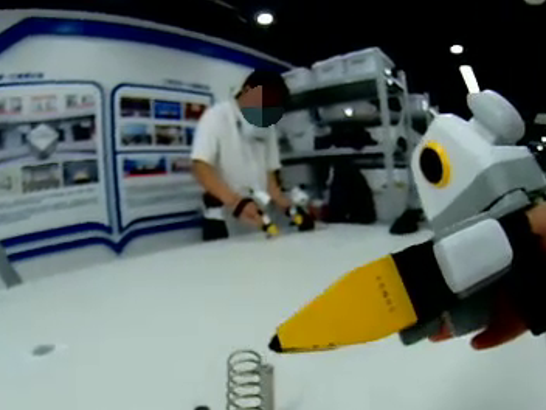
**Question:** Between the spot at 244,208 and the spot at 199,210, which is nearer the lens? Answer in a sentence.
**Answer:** Of the spot at 199,210 and the spot at 244,208, the camera is closer to the spot at 244,208.

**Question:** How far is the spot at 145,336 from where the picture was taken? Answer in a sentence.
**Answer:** Relative to the camera, the spot at 145,336 sits at a depth of 1.4 ft.

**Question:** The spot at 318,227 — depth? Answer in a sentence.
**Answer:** The spot at 318,227 appears at a camera distance of 5.9 ft.

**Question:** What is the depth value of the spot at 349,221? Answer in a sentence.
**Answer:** Looking through the camera, the spot at 349,221 is about 8.2 ft away.

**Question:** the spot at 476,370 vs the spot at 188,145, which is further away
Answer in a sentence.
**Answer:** Depth comparison of the spot at 476,370 and the spot at 188,145: the farther is the spot at 188,145.

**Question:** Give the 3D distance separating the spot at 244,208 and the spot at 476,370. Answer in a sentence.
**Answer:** In the real scene, the spot at 244,208 and the spot at 476,370 are separated by 3.6 ft, point to point.

